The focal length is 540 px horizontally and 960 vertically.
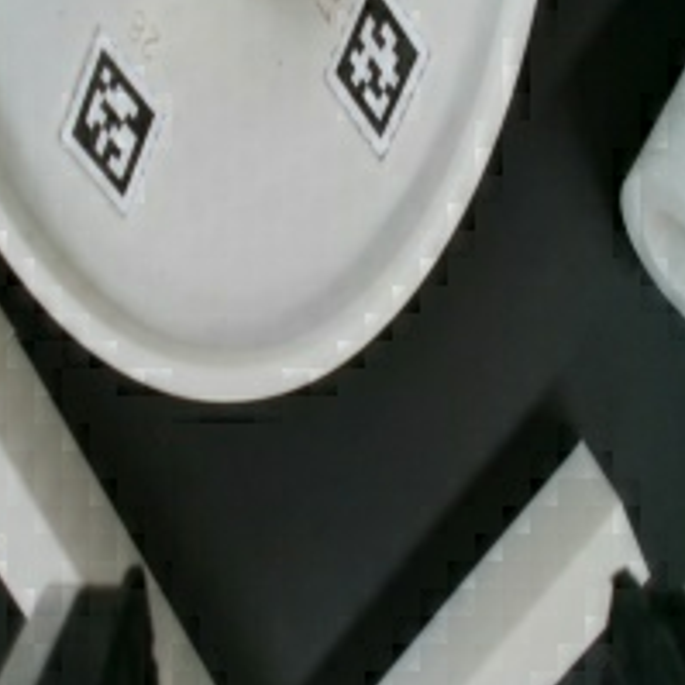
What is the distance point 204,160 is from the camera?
0.182 meters

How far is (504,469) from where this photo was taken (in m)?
0.209

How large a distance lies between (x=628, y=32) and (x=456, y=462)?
102 millimetres

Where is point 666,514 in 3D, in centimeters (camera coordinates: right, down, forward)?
(12.7, 3.8, 21.5)

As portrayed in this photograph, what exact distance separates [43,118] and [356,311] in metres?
0.107

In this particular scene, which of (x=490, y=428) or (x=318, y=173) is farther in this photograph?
(x=490, y=428)

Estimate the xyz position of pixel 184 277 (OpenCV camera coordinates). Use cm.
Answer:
(-5.5, -1.3, 18.8)

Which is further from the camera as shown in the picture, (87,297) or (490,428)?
(490,428)

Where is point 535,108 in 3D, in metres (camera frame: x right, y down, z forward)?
(0.066, -0.045, 0.186)

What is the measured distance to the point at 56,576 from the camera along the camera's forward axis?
0.182 meters

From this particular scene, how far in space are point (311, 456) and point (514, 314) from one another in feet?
0.263

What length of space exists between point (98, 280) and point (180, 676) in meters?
0.087

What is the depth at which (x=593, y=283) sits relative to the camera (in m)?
0.198

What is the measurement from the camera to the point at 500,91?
18.2cm

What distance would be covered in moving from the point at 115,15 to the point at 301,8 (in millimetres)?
59

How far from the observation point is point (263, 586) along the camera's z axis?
0.214 metres

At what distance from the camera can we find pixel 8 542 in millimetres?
178

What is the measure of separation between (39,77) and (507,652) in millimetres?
191

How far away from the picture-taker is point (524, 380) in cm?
20.2

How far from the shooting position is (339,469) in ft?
0.675
